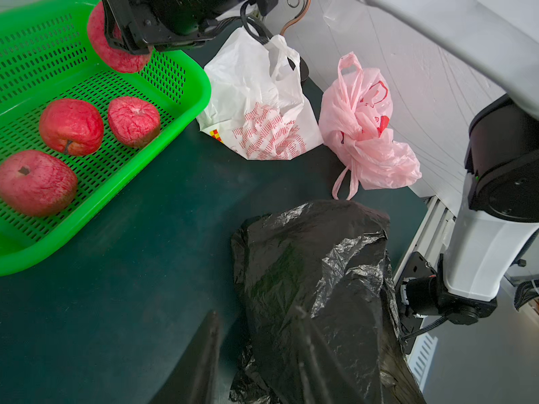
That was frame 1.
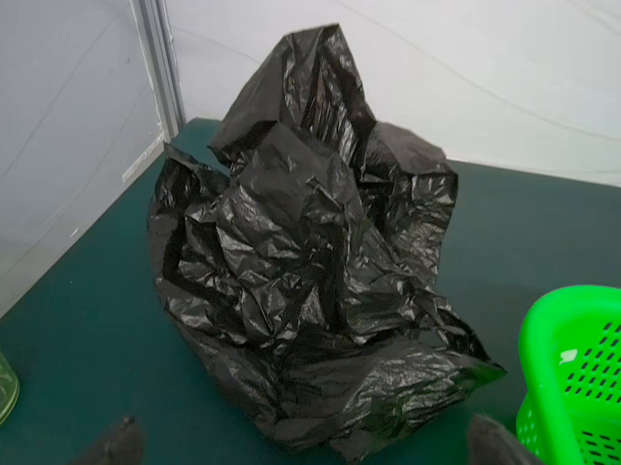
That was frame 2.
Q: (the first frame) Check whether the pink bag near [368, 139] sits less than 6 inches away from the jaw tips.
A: No.
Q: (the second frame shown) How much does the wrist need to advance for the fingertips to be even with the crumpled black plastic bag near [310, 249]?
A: 6.2 inches.
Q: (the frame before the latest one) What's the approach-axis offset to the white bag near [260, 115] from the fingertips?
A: 14.0 inches.
